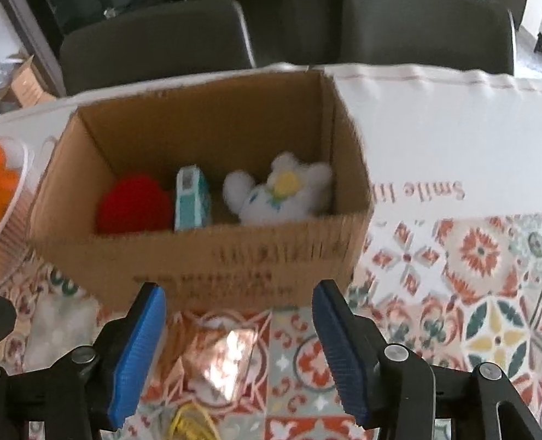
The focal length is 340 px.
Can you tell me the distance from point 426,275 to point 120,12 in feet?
5.202

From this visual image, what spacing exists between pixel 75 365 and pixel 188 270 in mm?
155

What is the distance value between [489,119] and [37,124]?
797 mm

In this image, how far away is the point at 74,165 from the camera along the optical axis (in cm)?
26.4

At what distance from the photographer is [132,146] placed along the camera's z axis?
1.021 feet

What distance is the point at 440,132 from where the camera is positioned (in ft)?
1.360

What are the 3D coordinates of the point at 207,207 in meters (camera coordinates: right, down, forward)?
(-0.065, -0.013, 0.339)

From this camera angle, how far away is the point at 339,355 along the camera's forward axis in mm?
92

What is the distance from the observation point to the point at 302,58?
1.627 m

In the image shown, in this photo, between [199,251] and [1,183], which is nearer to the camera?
[199,251]

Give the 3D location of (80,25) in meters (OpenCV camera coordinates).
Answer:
(-0.904, -0.942, 1.240)

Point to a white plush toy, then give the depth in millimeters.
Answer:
(277,192), 298 millimeters

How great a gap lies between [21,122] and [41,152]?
0.521ft

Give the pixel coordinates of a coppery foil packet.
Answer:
[219,358]

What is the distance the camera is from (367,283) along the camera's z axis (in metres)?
0.318

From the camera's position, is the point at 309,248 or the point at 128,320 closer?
the point at 128,320

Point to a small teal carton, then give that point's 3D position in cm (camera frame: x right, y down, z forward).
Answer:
(190,203), at (-7.6, -1.6, 31.3)

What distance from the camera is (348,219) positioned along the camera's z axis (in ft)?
0.584

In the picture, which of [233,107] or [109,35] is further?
[109,35]

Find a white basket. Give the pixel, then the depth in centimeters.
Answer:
[9,241], 32.0 centimeters

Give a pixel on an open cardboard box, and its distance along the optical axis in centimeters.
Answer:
(233,263), 21.4 centimeters

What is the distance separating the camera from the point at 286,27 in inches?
58.89
